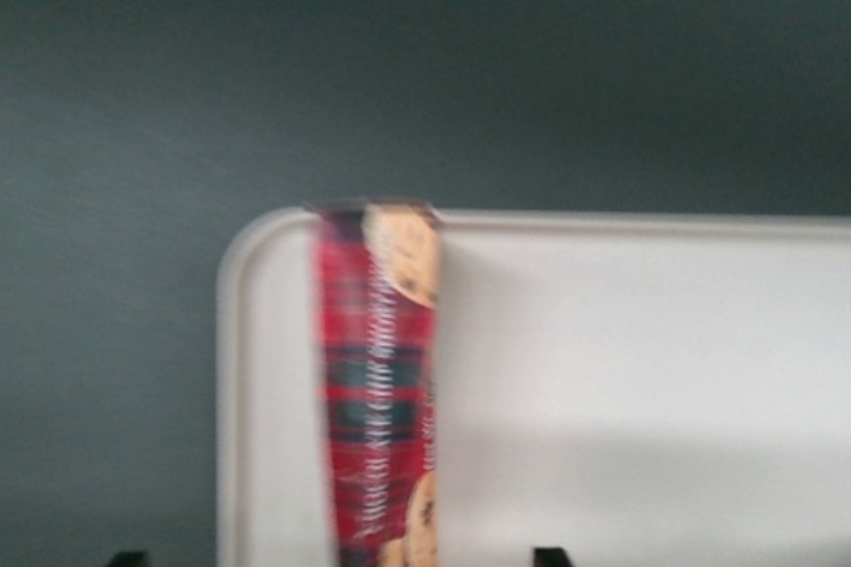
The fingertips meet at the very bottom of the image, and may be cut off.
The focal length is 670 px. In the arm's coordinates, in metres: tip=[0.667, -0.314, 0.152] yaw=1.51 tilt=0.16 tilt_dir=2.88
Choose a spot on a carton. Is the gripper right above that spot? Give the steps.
Carton: at (377, 433)
Where the gripper would land: (342, 507)
Gap right in the picture ~ 0.012 m
Gap up in the picture ~ 0.024 m
Picture right, in the arm's axes = (cos(yaw), sin(yaw)) = (cos(1.51), sin(1.51)) = (0.061, 0.998)
Picture up, in the arm's axes = (-sin(yaw), cos(yaw)) = (-0.998, 0.061)
Move = gap right * picture right + gap up * picture up = 0.012 * (0.061, 0.998) + 0.024 * (-0.998, 0.061) = (-0.023, 0.013) m
Target = tip + move = (0.667, -0.314) + (-0.023, 0.013) = (0.644, -0.301) m
Distance to move = sqrt((-0.023)**2 + 0.013**2) = 0.026 m
Lined up (within 0.02 m)? 0.026 >= 0.02, so no
